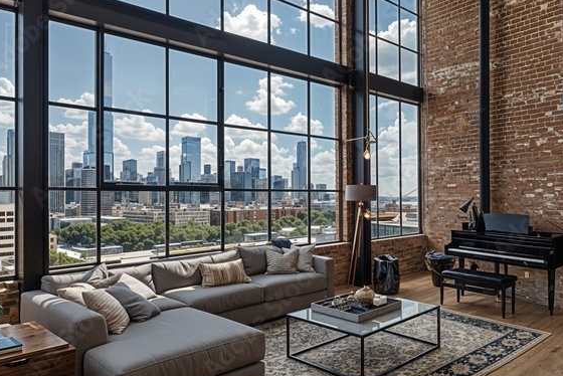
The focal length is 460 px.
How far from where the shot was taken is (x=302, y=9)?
22.4ft

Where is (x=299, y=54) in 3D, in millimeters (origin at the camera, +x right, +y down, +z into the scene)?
(270, -1922, 6577)

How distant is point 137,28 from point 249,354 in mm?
3673

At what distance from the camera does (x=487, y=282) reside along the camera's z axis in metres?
5.50

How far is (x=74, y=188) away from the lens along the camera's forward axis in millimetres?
4758

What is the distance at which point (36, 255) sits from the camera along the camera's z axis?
14.1ft

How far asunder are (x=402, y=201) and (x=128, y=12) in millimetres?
5270

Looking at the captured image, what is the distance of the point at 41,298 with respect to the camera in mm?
3813

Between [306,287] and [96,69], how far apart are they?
3346 mm

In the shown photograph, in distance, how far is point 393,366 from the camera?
383 centimetres

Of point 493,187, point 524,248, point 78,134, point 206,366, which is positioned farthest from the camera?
point 493,187

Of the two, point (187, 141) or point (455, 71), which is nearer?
point (187, 141)

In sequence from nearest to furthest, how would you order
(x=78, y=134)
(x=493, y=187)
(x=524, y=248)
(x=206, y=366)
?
(x=206, y=366)
(x=78, y=134)
(x=524, y=248)
(x=493, y=187)

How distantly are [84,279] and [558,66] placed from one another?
6.38 m

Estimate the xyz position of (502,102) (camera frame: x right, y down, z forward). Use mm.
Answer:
(3386, -1315, 6762)

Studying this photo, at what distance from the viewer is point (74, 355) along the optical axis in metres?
2.88

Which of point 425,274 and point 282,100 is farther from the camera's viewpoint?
point 425,274

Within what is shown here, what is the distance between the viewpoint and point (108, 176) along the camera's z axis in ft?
16.3

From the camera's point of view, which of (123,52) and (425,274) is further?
(425,274)

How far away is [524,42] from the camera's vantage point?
648cm

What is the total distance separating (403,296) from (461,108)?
11.0ft

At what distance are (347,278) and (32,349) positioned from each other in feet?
16.3

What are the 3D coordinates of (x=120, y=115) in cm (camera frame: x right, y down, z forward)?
(-173, -79, 506)
